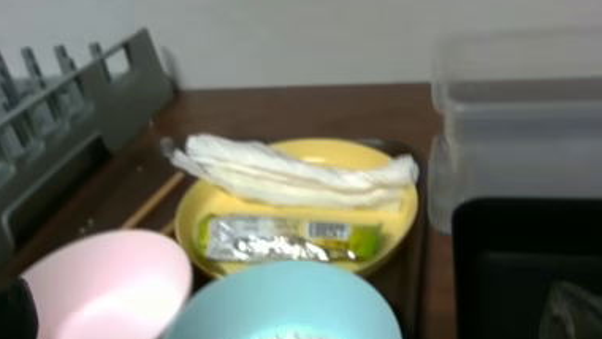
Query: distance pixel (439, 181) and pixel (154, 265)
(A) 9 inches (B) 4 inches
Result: A
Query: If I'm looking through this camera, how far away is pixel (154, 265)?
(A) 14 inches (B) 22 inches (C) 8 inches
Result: A
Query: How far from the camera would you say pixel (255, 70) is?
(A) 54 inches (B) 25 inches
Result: B
